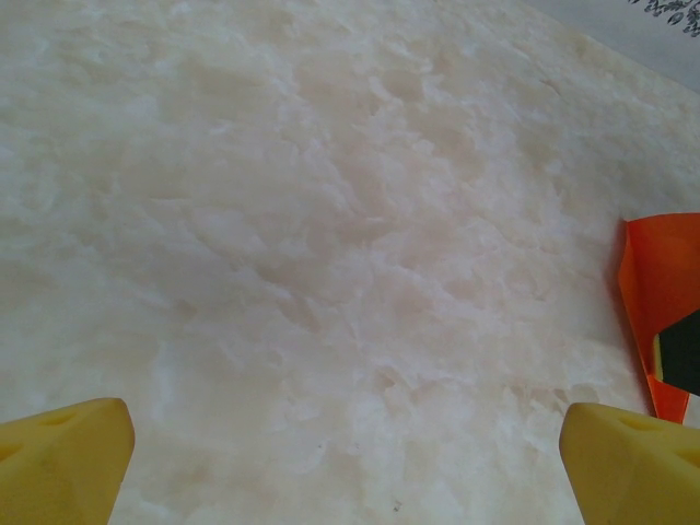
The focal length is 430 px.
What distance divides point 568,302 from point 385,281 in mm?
154

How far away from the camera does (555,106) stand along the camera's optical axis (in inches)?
16.52

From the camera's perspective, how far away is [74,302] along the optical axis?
0.216m

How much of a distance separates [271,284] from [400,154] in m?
0.148

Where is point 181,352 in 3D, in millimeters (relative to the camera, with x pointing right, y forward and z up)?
(-85, 225, -45)

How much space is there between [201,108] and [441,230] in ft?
0.607

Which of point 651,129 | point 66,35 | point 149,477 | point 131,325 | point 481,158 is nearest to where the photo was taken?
point 149,477

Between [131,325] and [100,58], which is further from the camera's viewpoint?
[100,58]

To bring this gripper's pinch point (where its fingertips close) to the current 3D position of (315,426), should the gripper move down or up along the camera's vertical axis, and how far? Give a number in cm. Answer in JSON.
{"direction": "down", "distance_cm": 5.3}

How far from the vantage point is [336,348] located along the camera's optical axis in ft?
0.833

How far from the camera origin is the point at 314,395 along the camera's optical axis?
9.43 inches

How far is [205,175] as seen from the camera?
0.874 feet

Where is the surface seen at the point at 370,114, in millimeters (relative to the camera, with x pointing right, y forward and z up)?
(21, 332, 117)

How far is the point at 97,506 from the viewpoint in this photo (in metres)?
0.083

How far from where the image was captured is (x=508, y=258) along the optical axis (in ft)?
1.067

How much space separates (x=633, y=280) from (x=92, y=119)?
40.9cm

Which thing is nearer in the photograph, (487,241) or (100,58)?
(100,58)

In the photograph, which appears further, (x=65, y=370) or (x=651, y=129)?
(x=651, y=129)

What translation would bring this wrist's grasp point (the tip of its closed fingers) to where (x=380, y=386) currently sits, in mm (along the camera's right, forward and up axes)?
(21, 161, -37)

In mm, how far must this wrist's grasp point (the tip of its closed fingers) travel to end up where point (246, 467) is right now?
147

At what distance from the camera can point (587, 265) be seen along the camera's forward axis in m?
0.352

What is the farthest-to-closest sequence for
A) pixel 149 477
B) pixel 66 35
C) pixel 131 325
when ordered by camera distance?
pixel 66 35
pixel 131 325
pixel 149 477

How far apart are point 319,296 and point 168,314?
3.39 inches

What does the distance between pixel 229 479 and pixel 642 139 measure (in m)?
0.506

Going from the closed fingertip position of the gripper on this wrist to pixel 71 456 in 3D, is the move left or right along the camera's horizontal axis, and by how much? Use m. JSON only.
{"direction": "left", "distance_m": 0.049}

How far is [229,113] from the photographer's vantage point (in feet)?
0.950

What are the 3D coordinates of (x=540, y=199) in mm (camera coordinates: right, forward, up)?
(168, 362, 56)
